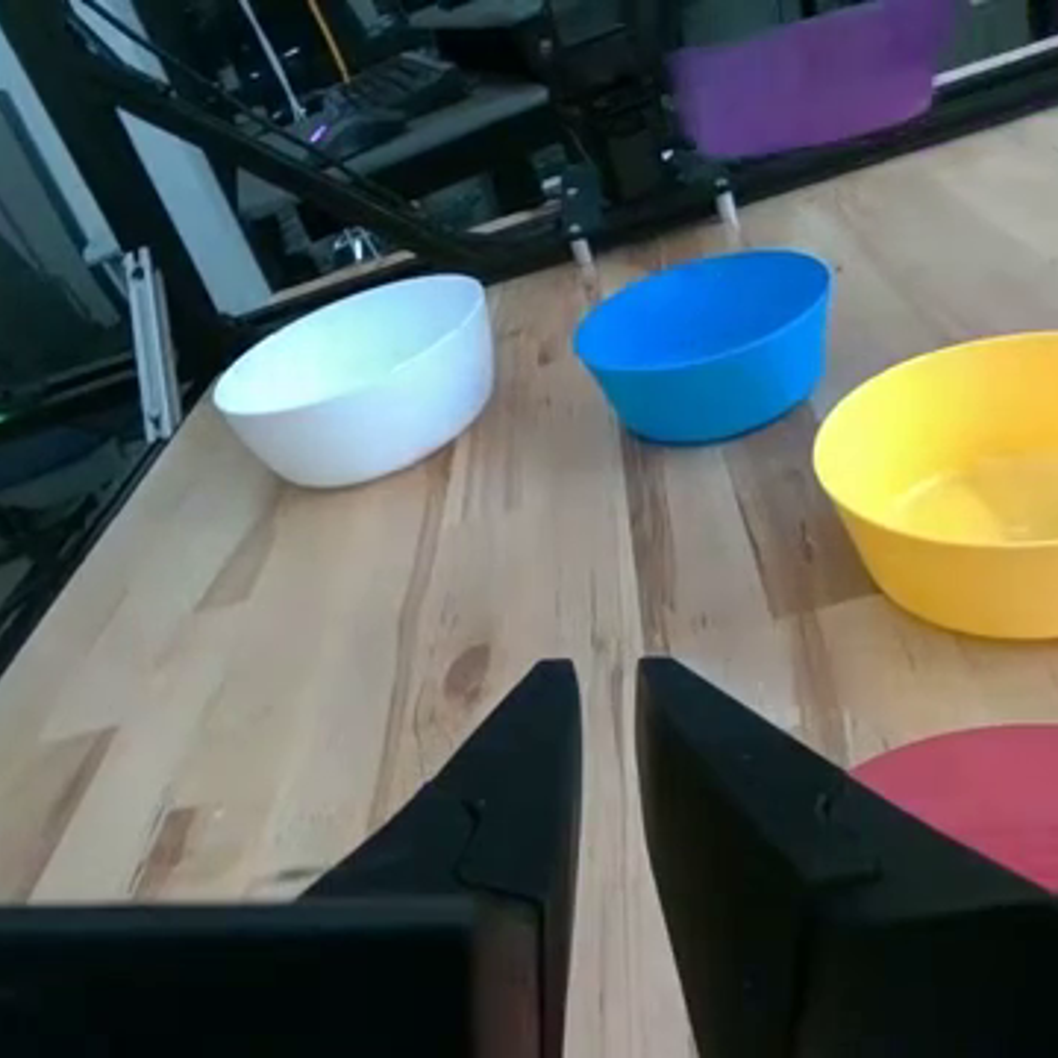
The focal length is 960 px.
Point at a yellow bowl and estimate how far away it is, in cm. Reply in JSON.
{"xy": [1033, 456], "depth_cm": 34.0}
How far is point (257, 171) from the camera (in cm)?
70.1
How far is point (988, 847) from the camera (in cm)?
20.1
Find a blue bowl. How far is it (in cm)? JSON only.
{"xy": [715, 304], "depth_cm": 48.0}
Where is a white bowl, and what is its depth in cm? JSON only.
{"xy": [354, 392], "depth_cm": 47.0}
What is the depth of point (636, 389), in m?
0.415
